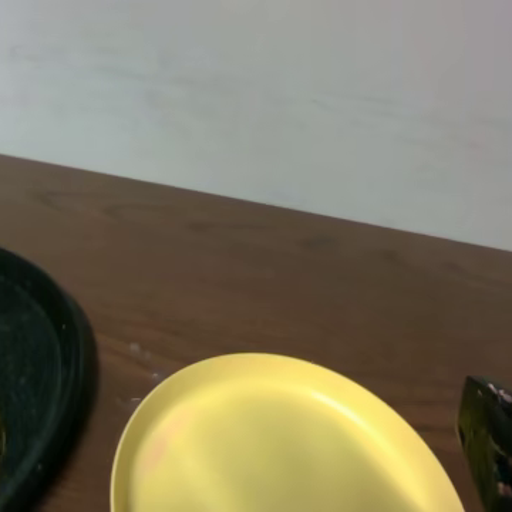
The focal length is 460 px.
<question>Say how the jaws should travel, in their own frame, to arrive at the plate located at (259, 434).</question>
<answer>26 mm to the right, 149 mm down, 141 mm forward</answer>
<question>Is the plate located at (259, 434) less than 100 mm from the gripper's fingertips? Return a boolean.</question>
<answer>false</answer>
